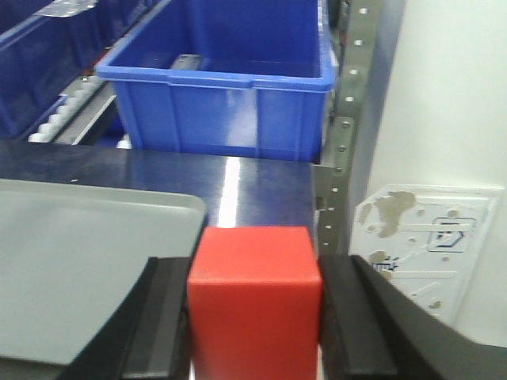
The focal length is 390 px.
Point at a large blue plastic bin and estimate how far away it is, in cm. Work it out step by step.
Position in the image: (252, 102)
Edge pixels: (110, 80), (333, 80)
Apparent size = 333 - 110 = 223 px
Real size ≈ 32.9 cm
Depth = focal length * real size / apparent size = 390 * 32.9 / 223 = 57.5 cm
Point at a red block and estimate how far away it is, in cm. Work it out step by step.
Position in the image: (256, 281)
Edge pixels: (188, 303), (319, 303)
Apparent size = 319 - 188 = 131 px
Real size ≈ 3.3 cm
Depth = focal length * real size / apparent size = 390 * 3.3 / 131 = 9.8 cm
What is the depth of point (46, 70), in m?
0.815
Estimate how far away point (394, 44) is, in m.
0.776
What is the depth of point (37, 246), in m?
0.457
